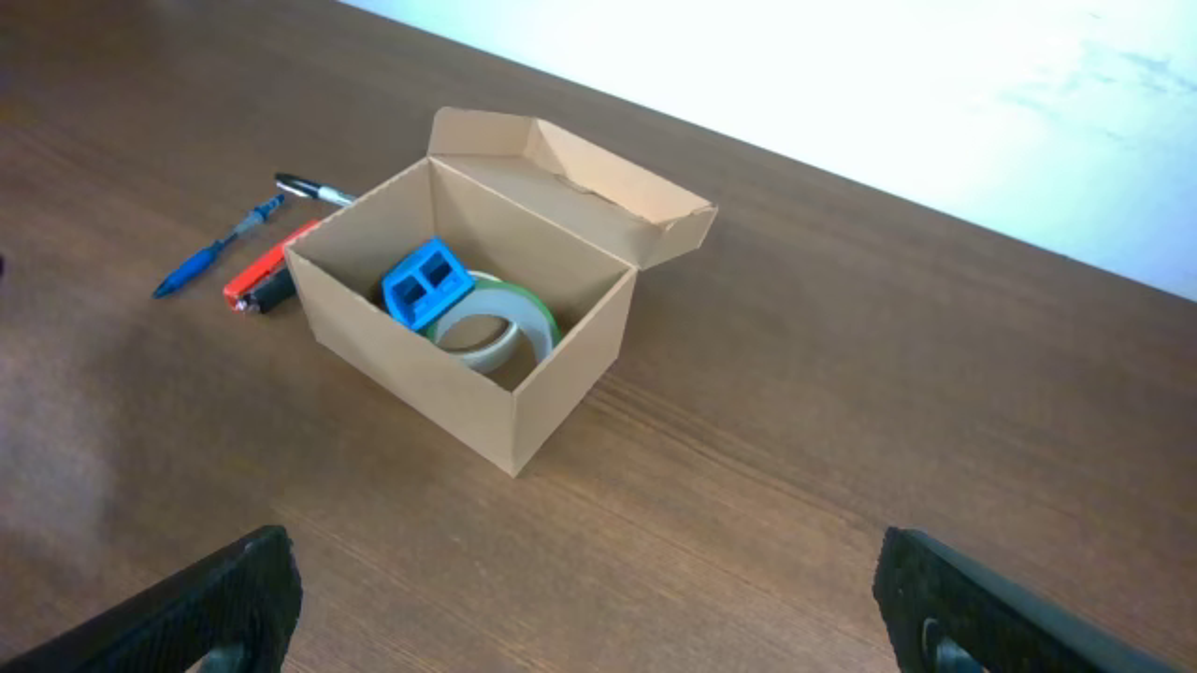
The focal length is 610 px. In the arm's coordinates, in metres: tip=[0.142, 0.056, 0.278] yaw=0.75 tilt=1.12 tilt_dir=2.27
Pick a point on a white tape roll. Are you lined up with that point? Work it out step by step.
White tape roll: at (500, 300)
Where the gripper would land if it went straight down: below the image
Error right in the image ≈ -0.044 m
Error up in the image ≈ 0.253 m
Image right, in the arm's axes = (cos(yaw), sin(yaw)) = (cos(0.75), sin(0.75)) = (0.732, 0.682)
Image up, in the arm's axes = (-sin(yaw), cos(yaw)) = (-0.682, 0.732)
Move = error right × image right + error up × image up = -0.044 × (0.732, 0.682) + 0.253 × (-0.682, 0.732) = (-0.205, 0.155) m
Target = tip + move = (0.142, 0.056) + (-0.205, 0.155) = (-0.063, 0.211) m
Distance to move = √((-0.205)² + 0.155²) = 0.257 m
Lined up (within 0.02 m)? 0.257 ≥ 0.02, so no
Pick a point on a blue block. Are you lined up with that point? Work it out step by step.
Blue block: at (425, 283)
Where the gripper would land if it went straight down: below the image
Error right in the image ≈ -0.092 m
Error up in the image ≈ 0.246 m
Image right, in the arm's axes = (cos(yaw), sin(yaw)) = (cos(0.75), sin(0.75)) = (0.732, 0.682)
Image up, in the arm's axes = (-sin(yaw), cos(yaw)) = (-0.682, 0.732)
Move = error right × image right + error up × image up = -0.092 × (0.732, 0.682) + 0.246 × (-0.682, 0.732) = (-0.235, 0.117) m
Target = tip + move = (0.142, 0.056) + (-0.235, 0.117) = (-0.093, 0.173) m
Distance to move = √((-0.235)² + 0.117²) = 0.263 m
Lined up (within 0.02 m)? 0.263 ≥ 0.02, so no
